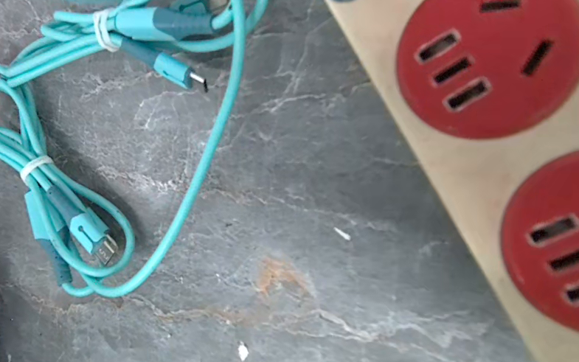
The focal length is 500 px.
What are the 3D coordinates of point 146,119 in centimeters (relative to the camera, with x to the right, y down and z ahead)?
(-5.8, -2.3, 19.2)

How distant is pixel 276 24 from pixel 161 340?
0.118 m

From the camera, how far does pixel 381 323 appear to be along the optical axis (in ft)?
0.542

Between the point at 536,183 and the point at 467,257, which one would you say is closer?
the point at 536,183

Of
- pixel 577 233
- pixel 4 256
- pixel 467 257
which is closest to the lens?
pixel 577 233

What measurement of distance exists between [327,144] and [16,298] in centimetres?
16.0

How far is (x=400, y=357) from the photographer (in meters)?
0.163

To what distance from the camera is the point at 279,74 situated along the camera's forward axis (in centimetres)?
17.6

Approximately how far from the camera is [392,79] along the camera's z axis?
137 mm

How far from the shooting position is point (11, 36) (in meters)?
0.217

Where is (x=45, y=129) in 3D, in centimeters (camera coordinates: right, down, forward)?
(-11.2, -2.2, 20.9)

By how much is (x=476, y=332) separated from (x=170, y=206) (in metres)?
0.105

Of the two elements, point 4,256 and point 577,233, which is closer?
point 577,233

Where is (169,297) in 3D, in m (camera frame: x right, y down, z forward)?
(-0.047, 0.043, 0.188)

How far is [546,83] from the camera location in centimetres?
12.7

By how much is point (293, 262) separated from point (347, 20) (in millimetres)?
74

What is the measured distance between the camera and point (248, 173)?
0.587ft

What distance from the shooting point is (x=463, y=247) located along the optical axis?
0.522 feet

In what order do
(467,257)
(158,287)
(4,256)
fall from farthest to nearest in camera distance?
(4,256), (158,287), (467,257)

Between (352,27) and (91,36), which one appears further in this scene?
(91,36)

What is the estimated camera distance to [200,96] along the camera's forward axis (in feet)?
0.607

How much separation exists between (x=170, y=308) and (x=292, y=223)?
0.191 ft
